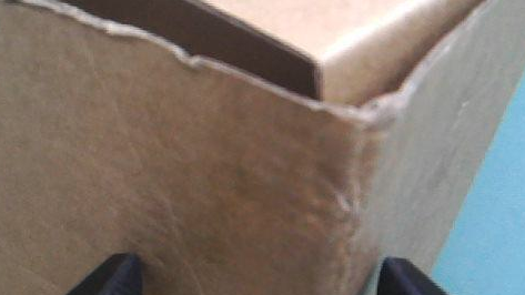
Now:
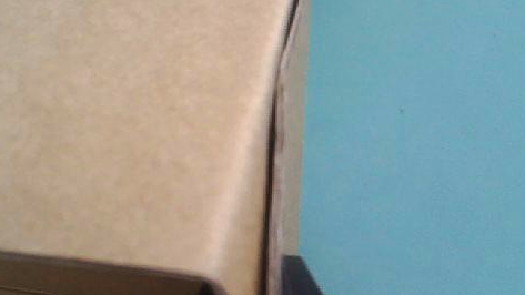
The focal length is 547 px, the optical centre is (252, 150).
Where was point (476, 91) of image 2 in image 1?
out of view
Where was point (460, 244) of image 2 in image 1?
out of view
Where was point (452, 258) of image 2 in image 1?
out of view
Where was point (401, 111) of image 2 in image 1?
out of view
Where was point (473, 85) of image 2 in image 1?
out of view
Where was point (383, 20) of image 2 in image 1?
out of view
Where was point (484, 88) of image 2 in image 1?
out of view
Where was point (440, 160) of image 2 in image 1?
out of view
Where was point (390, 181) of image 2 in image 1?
out of view
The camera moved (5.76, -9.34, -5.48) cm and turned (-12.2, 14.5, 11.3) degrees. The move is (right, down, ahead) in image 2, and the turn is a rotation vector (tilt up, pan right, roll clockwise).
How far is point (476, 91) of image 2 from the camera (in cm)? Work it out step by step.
In image 1: out of view, so can't triangulate
Depth by eye ≈ 36.7 cm
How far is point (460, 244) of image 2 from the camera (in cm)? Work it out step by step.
In image 1: out of view, so can't triangulate
Depth by eye ≈ 33.3 cm
